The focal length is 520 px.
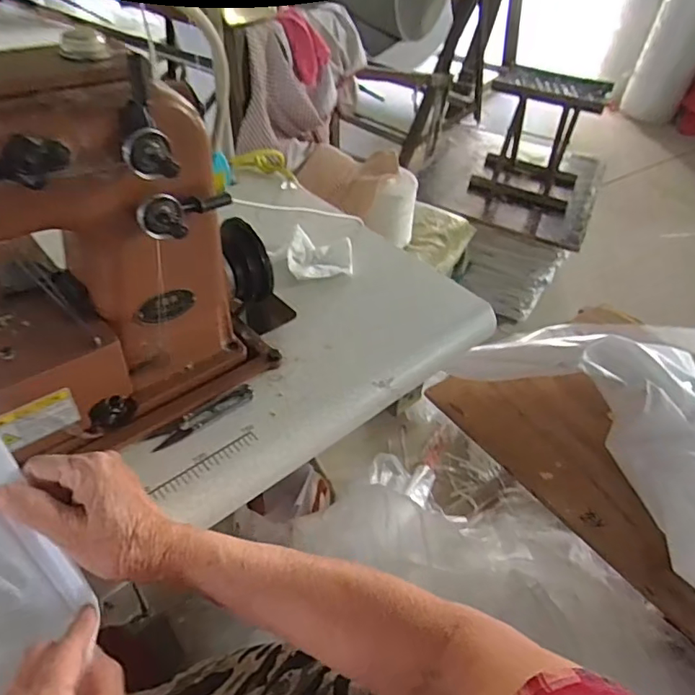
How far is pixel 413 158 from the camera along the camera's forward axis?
249.4cm

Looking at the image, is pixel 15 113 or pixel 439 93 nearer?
pixel 15 113

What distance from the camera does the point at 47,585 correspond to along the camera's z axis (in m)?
0.346

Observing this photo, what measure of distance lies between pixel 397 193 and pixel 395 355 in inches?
27.98

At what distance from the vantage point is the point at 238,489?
44.6 centimetres

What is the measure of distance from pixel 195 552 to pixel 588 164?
95.75 inches

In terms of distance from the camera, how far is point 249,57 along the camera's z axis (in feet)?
3.492

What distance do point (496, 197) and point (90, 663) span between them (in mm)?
1711

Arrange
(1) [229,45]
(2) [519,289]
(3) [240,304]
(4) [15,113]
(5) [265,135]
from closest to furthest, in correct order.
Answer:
1. (4) [15,113]
2. (3) [240,304]
3. (1) [229,45]
4. (5) [265,135]
5. (2) [519,289]

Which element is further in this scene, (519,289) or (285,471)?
(519,289)

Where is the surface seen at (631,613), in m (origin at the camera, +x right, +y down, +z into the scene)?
(0.382, 0.357, 0.701)

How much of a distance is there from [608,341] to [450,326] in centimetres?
23.8

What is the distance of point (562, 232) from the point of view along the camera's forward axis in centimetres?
165.7

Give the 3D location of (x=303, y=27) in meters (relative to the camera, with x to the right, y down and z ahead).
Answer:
(-0.096, -0.690, 1.129)

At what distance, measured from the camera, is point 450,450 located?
134.2 centimetres

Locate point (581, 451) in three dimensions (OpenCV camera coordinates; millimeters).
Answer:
(335, 149, 748)

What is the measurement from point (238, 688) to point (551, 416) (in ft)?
1.844

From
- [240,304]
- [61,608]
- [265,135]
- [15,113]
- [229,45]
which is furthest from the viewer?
[265,135]

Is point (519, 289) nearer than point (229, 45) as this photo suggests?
No

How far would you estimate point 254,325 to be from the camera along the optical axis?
578mm

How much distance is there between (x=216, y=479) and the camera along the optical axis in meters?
0.438

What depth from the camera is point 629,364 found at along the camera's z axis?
2.248 ft

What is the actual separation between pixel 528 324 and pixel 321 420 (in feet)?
5.001
